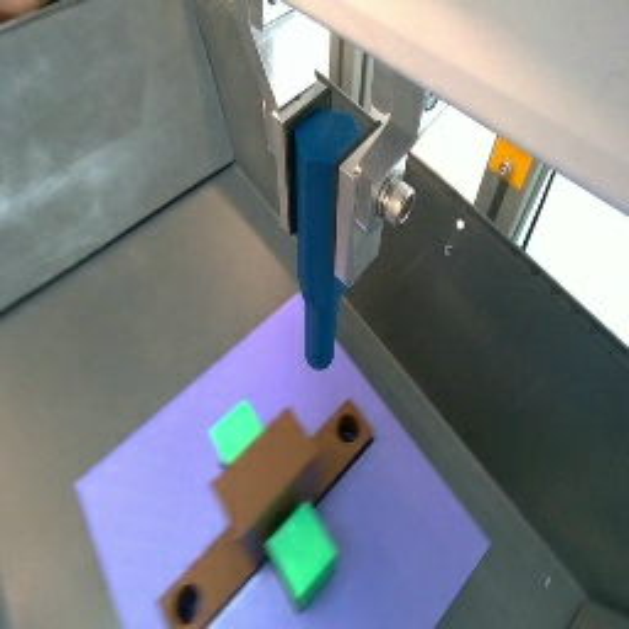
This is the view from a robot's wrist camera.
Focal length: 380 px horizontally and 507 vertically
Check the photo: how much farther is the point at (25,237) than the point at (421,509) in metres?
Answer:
Around 0.16m deeper.
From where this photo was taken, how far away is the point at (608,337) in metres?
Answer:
Its depth is about 0.25m.
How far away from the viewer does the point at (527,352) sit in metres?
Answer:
0.30m, roughly.
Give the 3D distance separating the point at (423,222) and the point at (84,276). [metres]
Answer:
~0.40m
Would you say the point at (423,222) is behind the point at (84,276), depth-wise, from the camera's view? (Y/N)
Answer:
N
